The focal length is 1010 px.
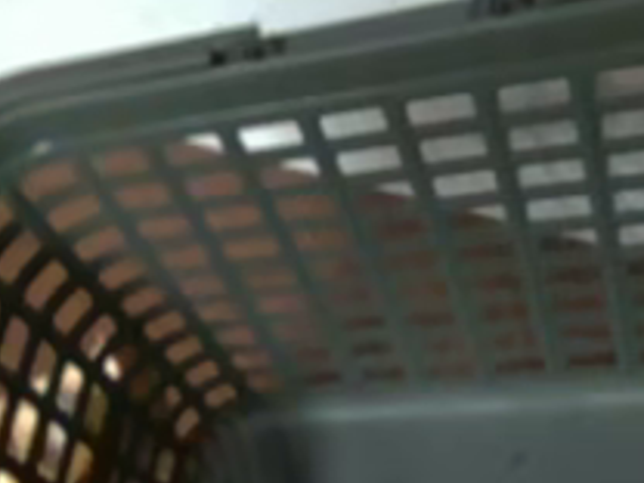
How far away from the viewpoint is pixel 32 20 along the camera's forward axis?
2.482 feet

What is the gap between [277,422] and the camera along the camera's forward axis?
1.900 feet

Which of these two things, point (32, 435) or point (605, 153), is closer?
point (605, 153)

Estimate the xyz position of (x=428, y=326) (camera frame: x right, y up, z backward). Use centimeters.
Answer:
(5.4, -4.3, -51.3)

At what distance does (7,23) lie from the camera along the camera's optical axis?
0.780m

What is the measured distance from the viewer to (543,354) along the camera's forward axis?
517 millimetres

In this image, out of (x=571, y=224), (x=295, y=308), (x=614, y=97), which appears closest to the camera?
(x=614, y=97)

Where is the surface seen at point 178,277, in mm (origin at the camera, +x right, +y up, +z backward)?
(-73, -18, -507)

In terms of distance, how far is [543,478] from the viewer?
0.514 m

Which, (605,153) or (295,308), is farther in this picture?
(295,308)

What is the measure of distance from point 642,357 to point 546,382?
50 mm

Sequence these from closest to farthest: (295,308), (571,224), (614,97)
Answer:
(614,97)
(571,224)
(295,308)

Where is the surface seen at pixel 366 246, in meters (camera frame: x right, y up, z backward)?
(0.021, -0.002, -0.477)

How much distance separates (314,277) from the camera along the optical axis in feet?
1.639

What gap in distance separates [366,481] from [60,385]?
17.3cm

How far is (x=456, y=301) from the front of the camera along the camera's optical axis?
49.1 cm

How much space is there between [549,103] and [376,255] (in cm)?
12.2

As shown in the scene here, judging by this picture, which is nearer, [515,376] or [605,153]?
[605,153]

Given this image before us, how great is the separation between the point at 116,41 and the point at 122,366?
0.922ft

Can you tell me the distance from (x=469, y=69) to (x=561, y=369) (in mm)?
205

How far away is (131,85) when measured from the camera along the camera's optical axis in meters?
0.414

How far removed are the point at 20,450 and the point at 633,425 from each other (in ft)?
0.994

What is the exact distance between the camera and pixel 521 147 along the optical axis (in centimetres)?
41.4
